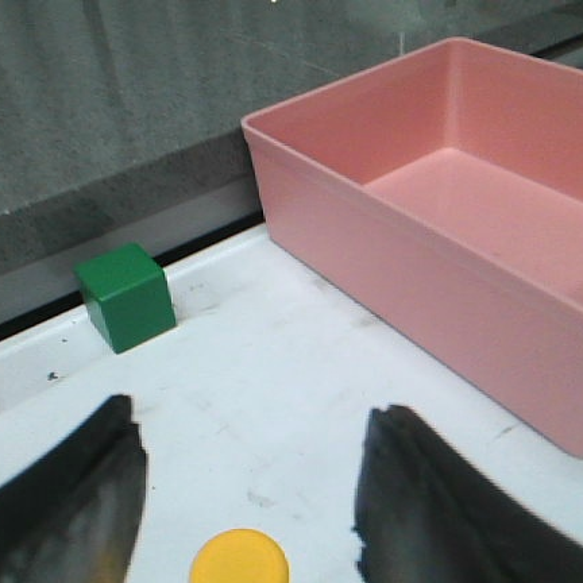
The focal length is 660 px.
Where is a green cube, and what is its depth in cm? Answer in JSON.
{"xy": [123, 284], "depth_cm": 43.7}
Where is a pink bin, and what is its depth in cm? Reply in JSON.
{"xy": [498, 196], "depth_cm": 56.8}
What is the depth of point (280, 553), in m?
0.252
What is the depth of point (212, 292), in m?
0.500
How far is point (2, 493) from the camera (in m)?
0.082
